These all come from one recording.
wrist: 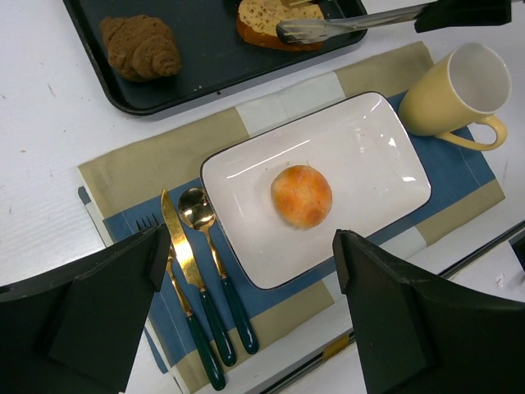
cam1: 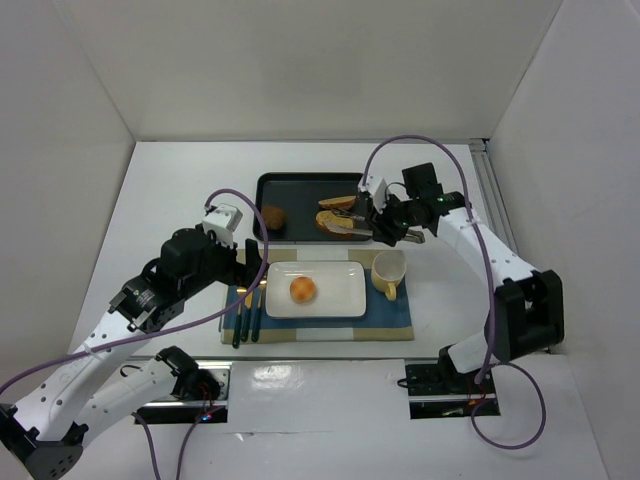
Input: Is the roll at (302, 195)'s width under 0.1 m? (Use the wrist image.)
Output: yes
